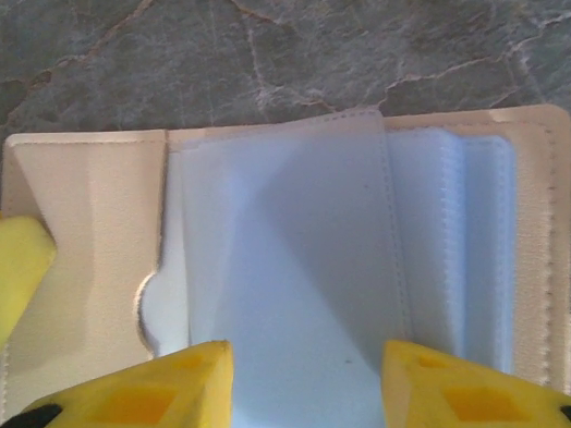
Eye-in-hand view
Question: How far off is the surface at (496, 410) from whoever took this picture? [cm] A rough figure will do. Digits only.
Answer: 7

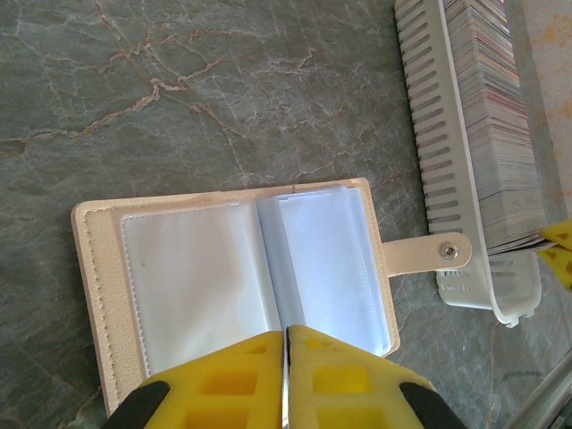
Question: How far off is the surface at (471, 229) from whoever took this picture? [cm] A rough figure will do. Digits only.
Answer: 23

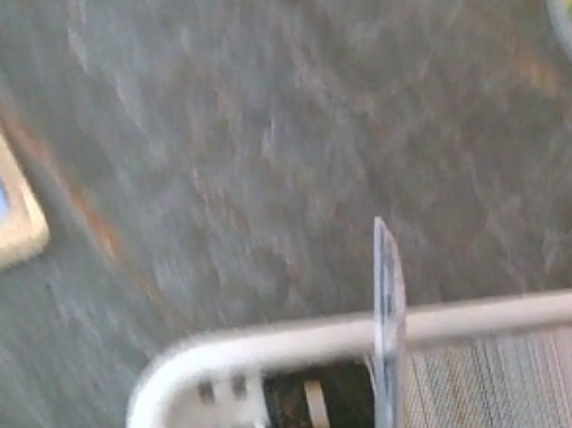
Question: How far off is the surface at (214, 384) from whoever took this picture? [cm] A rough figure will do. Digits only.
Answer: 22

